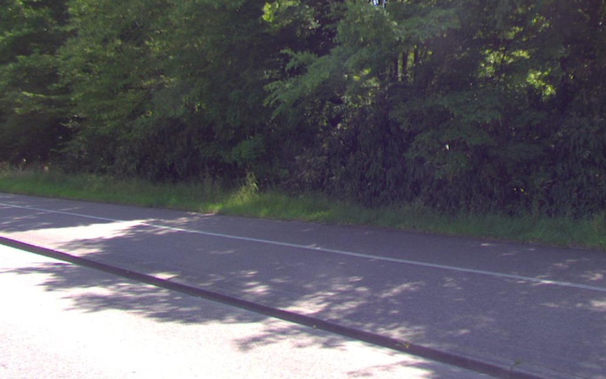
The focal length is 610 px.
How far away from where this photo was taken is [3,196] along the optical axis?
2674cm

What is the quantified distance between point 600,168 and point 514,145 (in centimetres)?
196

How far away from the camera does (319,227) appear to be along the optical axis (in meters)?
12.6

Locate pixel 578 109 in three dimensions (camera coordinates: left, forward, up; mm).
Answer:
(-6667, 14061, 1862)

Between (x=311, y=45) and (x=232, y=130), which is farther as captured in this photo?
(x=311, y=45)

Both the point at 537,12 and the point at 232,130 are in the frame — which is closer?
the point at 537,12

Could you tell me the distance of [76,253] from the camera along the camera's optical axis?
10923mm

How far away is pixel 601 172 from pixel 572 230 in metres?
2.48

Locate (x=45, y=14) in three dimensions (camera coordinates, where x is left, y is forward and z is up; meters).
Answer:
(12.26, 31.25, 8.26)

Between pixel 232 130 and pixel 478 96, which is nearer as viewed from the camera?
pixel 478 96

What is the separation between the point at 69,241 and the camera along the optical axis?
39.9ft

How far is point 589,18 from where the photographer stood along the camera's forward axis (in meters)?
13.8

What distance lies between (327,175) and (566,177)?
7.09m

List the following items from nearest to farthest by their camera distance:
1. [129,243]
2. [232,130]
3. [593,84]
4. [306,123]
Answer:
[129,243]
[593,84]
[232,130]
[306,123]

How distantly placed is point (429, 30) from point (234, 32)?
8387 millimetres

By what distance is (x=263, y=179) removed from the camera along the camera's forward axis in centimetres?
1952

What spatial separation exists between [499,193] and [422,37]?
3782 millimetres

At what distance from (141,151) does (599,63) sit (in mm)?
16951

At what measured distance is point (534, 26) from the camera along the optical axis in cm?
1266

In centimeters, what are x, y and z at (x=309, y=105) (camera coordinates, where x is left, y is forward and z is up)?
(-19, 1561, 208)

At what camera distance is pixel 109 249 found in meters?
11.1

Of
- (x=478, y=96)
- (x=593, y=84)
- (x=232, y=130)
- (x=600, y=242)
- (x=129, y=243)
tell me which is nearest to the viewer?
(x=600, y=242)

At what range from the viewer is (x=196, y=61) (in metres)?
19.8
